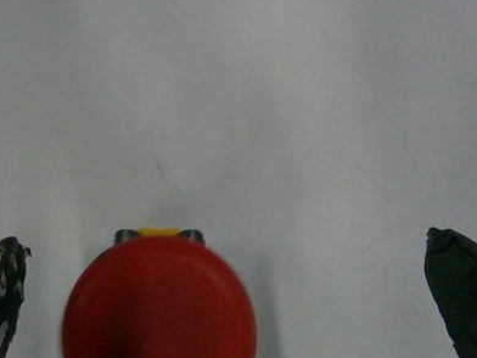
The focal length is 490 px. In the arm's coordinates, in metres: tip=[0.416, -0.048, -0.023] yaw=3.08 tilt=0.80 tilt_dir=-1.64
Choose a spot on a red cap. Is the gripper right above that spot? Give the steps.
Red cap: at (158, 329)
Going straight down, the gripper lands at: (229, 252)
Error right in the picture ≈ -0.014 m
Error up in the picture ≈ -0.015 m
Picture right, in the arm's axes = (cos(yaw), sin(yaw)) = (cos(3.08), sin(3.08)) = (-0.998, 0.062)
Picture up, in the arm's axes = (-sin(yaw), cos(yaw)) = (-0.062, -0.998)
Move = error right * picture right + error up * picture up = -0.014 * (-0.998, 0.062) + (-0.015) * (-0.062, -0.998) = (0.015, 0.014) m
Goal = tip + move = (0.416, -0.048) + (0.015, 0.014) = (0.431, -0.034) m
Distance to move = sqrt(0.015^2 + 0.014^2) = 0.021 m
Lined up (within 0.02 m)? 0.021 >= 0.02, so no
